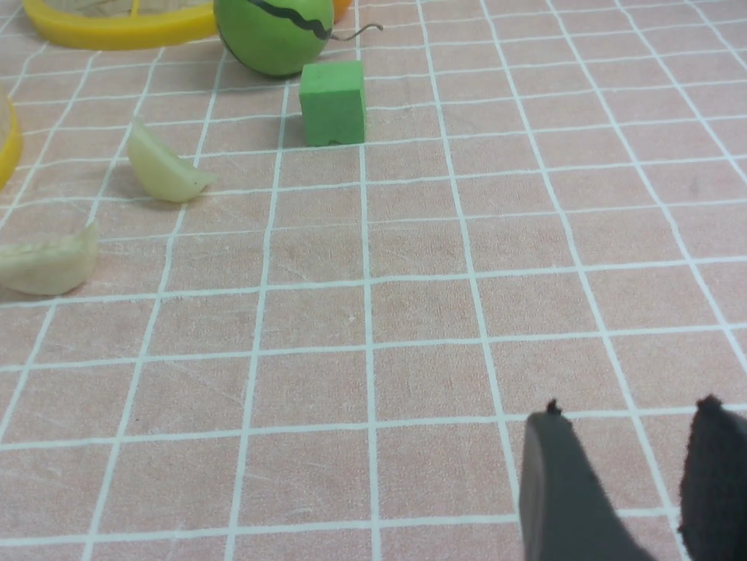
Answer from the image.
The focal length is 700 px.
I'm curious how wide the green cube is. I need it in inches.
=> roughly 1.4 in
What's the depth of the green cube in this frame? I need it in inches.
=> roughly 15.6 in
